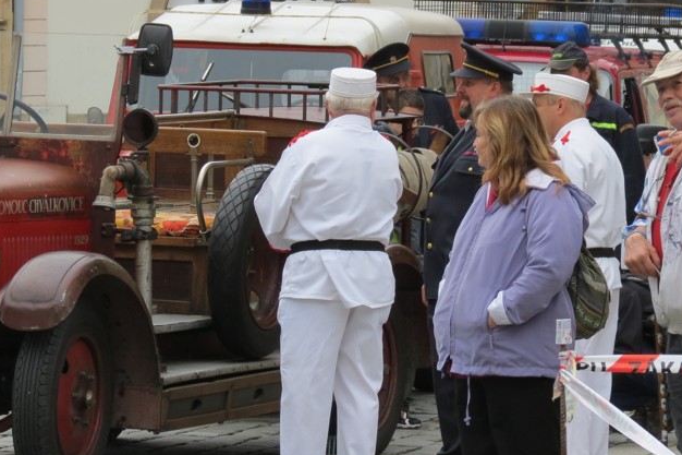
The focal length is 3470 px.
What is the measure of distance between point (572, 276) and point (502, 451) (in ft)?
2.19

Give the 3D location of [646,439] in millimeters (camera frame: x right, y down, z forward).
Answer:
(919, 636, 10440)

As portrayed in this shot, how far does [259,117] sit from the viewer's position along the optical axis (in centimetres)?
1893

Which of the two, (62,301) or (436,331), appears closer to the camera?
(436,331)

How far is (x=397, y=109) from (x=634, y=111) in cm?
526

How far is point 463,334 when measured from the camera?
10.9 m

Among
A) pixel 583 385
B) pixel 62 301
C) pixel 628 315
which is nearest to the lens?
pixel 583 385

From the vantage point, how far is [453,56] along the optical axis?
2600cm

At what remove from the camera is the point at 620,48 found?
27209 mm

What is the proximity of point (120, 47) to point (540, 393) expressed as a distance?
6.04 m

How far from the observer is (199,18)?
74.9 feet

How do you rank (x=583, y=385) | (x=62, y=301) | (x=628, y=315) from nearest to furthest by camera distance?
(x=583, y=385), (x=62, y=301), (x=628, y=315)

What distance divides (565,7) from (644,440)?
1901 cm

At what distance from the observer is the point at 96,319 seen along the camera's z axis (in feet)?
48.2

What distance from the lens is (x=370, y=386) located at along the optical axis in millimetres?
14619

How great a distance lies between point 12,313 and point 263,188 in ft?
4.05

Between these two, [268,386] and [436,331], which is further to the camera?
[268,386]

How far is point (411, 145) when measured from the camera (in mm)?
20241

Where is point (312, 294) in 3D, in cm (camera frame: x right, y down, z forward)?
(-12, 27, 1423)

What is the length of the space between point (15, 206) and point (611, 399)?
145 inches

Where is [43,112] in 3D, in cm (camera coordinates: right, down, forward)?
(-138, -53, 1610)

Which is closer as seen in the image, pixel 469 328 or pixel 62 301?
pixel 469 328

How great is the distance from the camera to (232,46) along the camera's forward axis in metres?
22.1
